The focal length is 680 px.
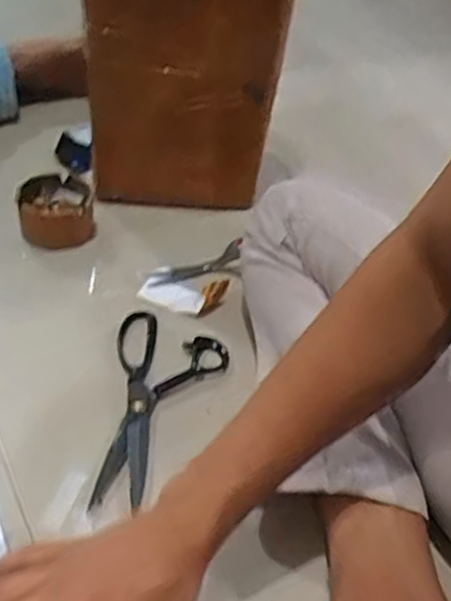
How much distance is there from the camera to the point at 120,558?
0.415 m

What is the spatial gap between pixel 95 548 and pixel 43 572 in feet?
0.121

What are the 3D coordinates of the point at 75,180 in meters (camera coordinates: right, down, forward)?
(-0.168, -0.134, 0.761)

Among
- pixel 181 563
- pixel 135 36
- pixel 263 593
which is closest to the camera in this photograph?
pixel 181 563

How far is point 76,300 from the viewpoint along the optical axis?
26.98 inches

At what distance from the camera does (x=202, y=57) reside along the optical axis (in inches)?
27.88

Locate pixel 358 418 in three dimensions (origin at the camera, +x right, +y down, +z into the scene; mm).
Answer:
(87, 76, 446)

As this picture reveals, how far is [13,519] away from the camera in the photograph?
0.504 m

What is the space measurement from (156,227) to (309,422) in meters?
0.411

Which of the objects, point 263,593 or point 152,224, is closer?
point 263,593

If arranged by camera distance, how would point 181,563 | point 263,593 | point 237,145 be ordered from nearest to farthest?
point 181,563 → point 263,593 → point 237,145

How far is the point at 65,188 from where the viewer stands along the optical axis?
74.6cm

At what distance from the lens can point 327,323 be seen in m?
0.449

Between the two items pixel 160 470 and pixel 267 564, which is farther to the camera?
pixel 160 470

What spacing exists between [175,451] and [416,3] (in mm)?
1406

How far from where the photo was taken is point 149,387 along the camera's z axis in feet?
2.006

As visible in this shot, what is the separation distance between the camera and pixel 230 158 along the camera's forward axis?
0.795 metres

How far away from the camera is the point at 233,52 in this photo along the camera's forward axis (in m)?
0.719

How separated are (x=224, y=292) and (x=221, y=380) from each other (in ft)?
0.353

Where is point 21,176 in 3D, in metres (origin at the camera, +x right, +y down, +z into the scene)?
(-0.247, -0.150, 0.824)

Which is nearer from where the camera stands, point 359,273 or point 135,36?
point 359,273

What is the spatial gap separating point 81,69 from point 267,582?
2.449 feet

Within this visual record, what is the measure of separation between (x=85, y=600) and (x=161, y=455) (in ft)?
0.583
